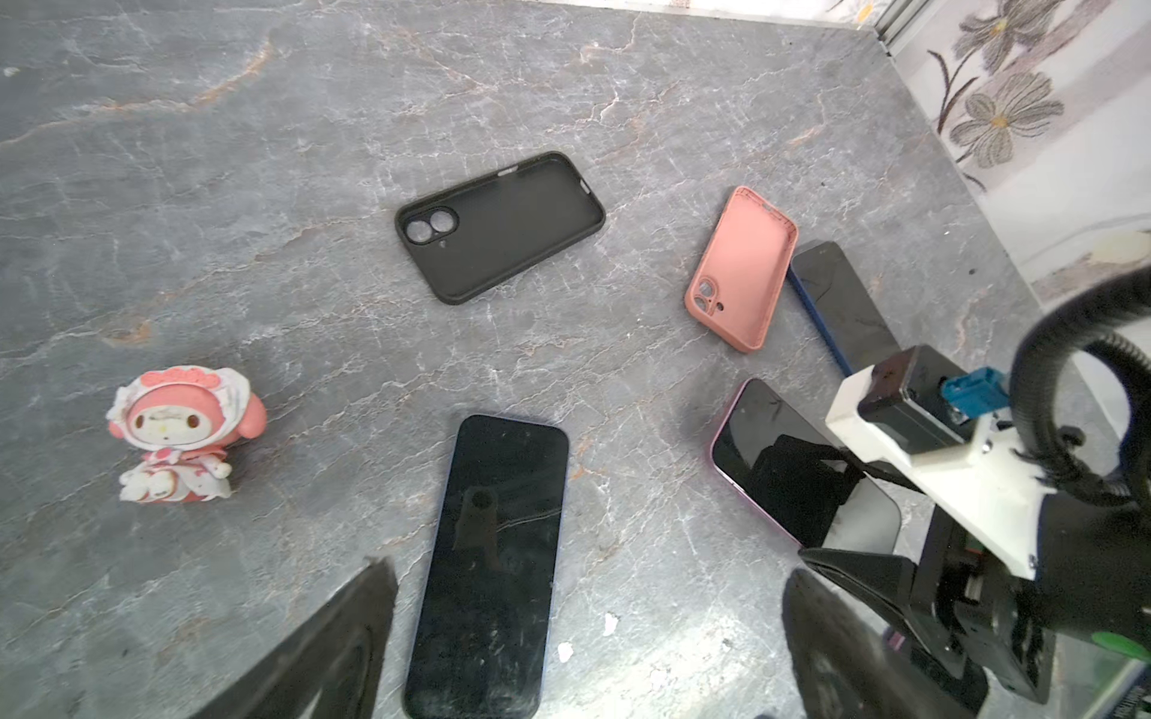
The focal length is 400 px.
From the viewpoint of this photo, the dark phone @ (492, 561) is 22.7 cm away.
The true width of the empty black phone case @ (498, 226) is 8.0 cm.
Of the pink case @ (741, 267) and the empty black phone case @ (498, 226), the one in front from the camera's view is the empty black phone case.
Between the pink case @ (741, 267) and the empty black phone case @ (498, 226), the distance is 21.3 cm.
